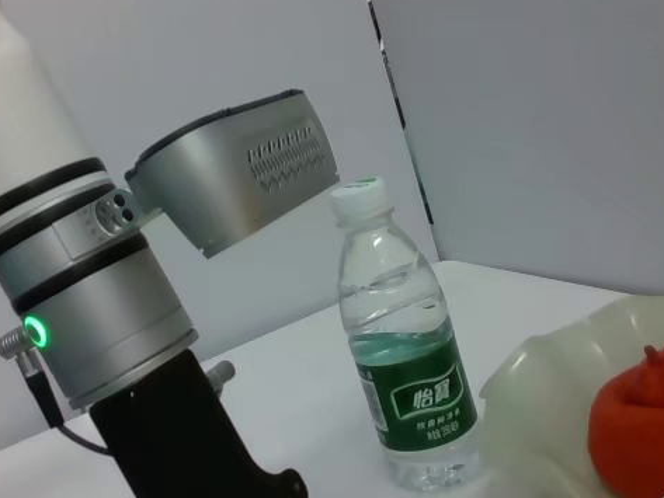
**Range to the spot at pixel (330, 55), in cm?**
86.3 cm

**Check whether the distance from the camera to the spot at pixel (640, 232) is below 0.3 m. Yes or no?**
no

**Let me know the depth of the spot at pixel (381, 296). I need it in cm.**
46.4 cm

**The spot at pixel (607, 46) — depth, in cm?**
61.9 cm

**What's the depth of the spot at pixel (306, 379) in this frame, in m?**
0.714 m

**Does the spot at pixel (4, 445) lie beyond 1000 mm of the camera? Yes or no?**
no

